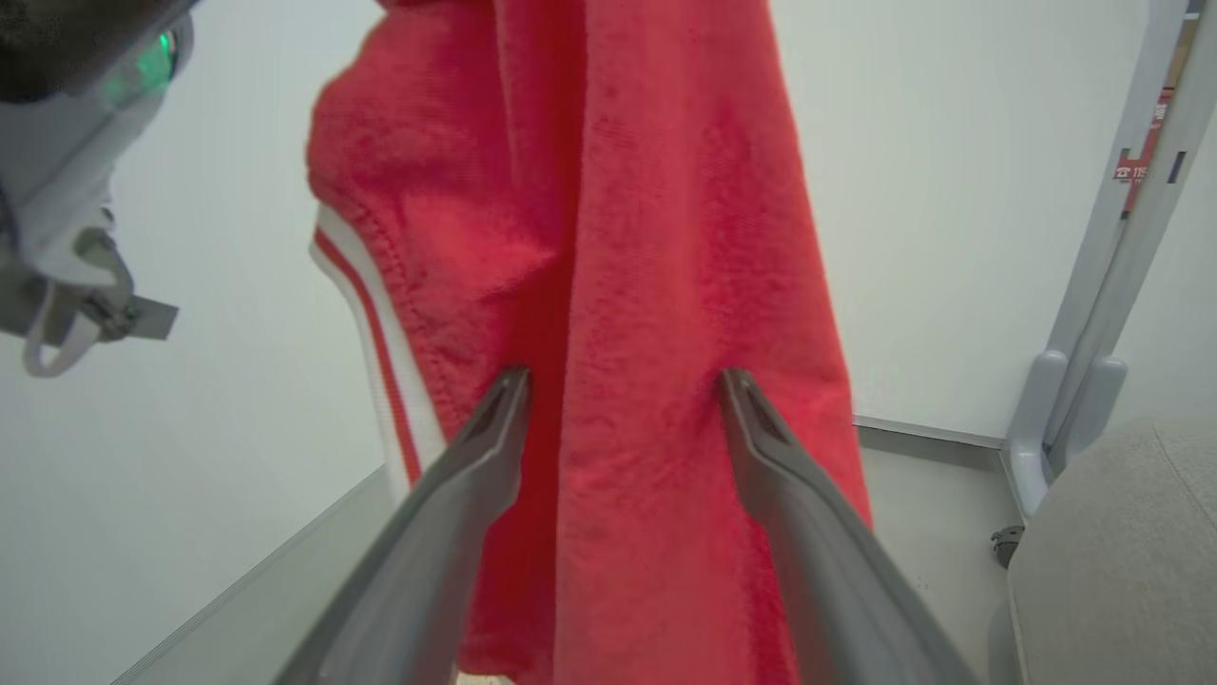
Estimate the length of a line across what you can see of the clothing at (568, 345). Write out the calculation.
Physical size ~ 11.1 cm
Opposite edges: (373, 388), (827, 290)
Size in pixels = sqrt((827 - 373)**2 + (388 - 290)**2) = 464 px
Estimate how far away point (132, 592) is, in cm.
49.7
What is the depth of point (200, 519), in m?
0.548
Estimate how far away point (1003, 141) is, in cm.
54.0
